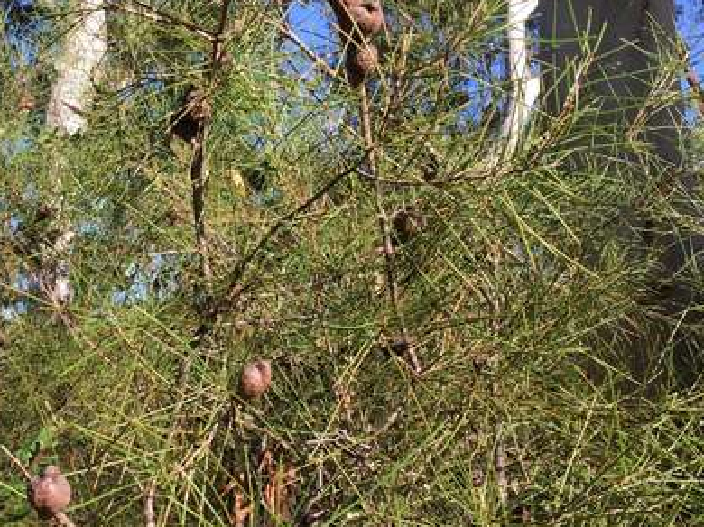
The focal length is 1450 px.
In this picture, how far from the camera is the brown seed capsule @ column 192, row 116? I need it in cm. The depth is 82.5 cm.
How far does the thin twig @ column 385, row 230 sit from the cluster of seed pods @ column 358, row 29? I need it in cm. My estimate is 11.1 cm.
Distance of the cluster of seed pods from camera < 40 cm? no
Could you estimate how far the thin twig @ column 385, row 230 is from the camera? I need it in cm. Looks like 77.7 cm.
